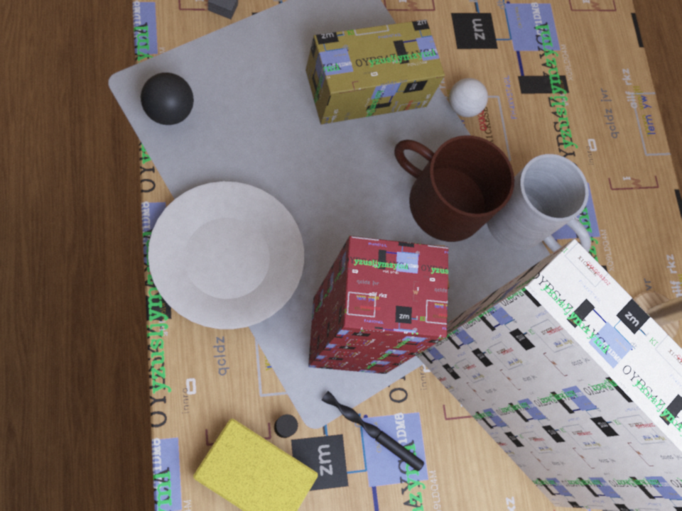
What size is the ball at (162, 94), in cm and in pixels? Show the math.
Physical span ~ 5.0 cm
Edges: (148, 79), (185, 117)
Span in the image = sqrt((185 - 148)**2 + (117 - 79)**2) = 53 px
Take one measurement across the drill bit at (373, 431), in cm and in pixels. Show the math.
Physical span ~ 11.3 cm
Edges: (324, 395), (422, 467)
Span in the image = sqrt((422 - 324)**2 + (467 - 395)**2) = 122 px
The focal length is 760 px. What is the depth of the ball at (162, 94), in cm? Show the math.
Depth = focal length * physical span / span in the image = 760 * 5.0 / 53 = 71.7 cm
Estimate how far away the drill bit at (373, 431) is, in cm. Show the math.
Depth = focal length * physical span / span in the image = 760 * 11.3 / 122 = 70.4 cm
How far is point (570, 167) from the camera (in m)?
0.739
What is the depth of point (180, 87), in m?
0.739
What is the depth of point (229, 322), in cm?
71.3
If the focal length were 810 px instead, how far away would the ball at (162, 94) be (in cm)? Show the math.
Depth = focal length * physical span / span in the image = 810 * 5.0 / 53 = 76.4 cm
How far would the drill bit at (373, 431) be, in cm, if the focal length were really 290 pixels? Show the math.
Depth = focal length * physical span / span in the image = 290 * 11.3 / 122 = 26.9 cm
